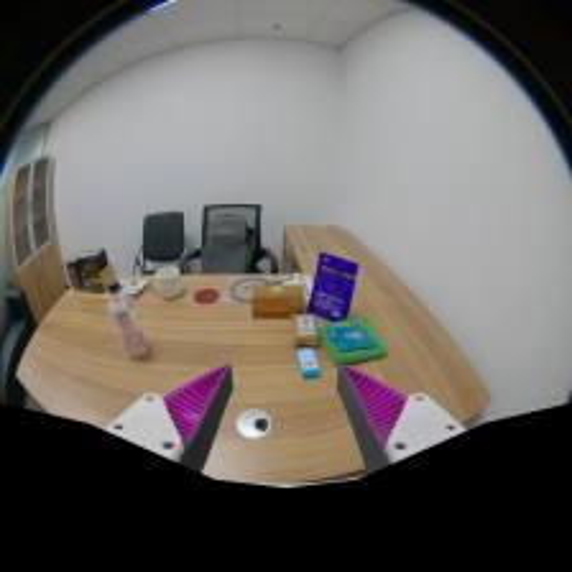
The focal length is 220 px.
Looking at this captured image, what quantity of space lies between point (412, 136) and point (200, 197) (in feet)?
5.361

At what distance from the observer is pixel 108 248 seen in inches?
67.92

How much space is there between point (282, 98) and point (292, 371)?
1.954 m

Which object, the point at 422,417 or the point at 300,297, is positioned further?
the point at 300,297

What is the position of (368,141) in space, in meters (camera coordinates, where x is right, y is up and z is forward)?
(0.522, 0.908, 1.124)

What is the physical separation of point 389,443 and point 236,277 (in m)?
0.837

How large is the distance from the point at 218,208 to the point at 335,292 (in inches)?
46.74

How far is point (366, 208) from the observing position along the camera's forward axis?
1.278m

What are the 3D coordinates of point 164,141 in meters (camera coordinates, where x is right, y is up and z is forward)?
(-1.035, 1.221, 1.380)

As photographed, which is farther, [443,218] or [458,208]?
[443,218]

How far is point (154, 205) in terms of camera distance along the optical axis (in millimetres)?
1645

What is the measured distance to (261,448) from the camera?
32.0cm

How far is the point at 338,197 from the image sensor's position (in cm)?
171.5

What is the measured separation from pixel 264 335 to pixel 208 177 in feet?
5.174

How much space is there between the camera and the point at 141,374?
41.9 cm

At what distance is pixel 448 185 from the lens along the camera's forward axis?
0.606 metres

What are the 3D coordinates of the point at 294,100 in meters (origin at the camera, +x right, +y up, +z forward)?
(0.072, 1.542, 1.379)

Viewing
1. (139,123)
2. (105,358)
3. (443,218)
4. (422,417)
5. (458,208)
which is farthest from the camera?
(139,123)

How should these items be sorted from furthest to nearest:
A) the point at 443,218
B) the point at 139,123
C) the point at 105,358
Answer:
the point at 139,123
the point at 443,218
the point at 105,358

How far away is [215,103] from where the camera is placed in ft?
4.256

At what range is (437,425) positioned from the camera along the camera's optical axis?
0.063m

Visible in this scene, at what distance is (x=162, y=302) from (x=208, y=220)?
0.940 m

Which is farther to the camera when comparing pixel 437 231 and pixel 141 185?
pixel 141 185
